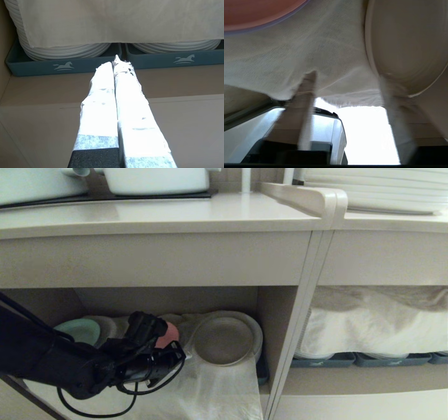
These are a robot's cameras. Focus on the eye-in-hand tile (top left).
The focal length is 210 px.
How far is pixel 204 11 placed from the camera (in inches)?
14.74

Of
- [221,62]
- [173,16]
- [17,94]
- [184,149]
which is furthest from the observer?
[184,149]

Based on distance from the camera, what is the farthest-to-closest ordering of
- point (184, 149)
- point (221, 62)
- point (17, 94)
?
point (184, 149) > point (221, 62) > point (17, 94)

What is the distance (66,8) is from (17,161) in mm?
421

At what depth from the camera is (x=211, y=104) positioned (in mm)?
420

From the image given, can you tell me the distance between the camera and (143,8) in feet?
1.150

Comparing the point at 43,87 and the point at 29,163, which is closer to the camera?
the point at 43,87

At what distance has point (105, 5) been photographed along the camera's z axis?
346 millimetres

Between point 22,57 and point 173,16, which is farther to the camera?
point 22,57

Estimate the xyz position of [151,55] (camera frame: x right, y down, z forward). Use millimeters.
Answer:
(80, -58, 431)

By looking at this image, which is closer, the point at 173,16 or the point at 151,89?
the point at 173,16

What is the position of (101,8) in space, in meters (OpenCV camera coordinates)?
(-0.019, -0.130, 0.351)

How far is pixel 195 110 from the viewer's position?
428 mm

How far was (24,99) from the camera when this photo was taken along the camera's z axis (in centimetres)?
40.0

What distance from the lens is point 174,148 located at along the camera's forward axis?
0.527 metres

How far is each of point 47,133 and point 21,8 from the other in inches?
10.27

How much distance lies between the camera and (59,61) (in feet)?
1.389

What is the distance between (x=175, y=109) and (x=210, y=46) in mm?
150

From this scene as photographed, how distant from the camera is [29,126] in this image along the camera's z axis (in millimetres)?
432

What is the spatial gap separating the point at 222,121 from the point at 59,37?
383 mm

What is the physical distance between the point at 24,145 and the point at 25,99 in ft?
0.466

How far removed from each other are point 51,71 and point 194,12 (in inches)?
11.83

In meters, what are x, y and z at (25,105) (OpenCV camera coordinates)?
(-0.168, 0.041, 0.391)
